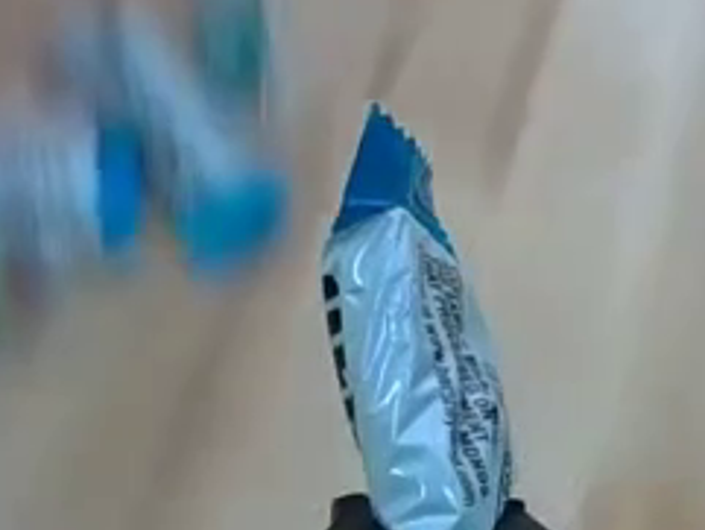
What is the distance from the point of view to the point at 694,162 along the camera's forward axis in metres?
0.308

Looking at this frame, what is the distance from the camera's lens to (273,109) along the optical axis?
0.967 feet

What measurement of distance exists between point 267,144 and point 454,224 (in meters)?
0.060

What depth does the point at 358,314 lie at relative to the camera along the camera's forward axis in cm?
10.3

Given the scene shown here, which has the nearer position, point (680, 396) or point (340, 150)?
point (680, 396)

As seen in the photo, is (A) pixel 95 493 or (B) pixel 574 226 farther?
(B) pixel 574 226

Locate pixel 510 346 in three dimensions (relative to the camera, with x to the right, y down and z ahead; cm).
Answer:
(4.3, 2.3, 26.0)

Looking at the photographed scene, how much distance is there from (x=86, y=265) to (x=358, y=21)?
4.98 inches

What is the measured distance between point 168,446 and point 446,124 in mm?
135

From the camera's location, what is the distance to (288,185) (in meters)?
0.280

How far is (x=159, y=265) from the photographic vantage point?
0.259m

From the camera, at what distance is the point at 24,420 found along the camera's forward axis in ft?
0.754

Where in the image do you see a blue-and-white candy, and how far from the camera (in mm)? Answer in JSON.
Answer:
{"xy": [419, 414], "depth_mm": 96}

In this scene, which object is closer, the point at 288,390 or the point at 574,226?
the point at 288,390

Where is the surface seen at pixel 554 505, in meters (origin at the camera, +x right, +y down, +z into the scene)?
(0.051, 0.061, 0.236)

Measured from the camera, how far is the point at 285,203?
27.1cm

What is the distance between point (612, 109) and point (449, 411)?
0.783ft

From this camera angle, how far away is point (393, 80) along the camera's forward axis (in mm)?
309
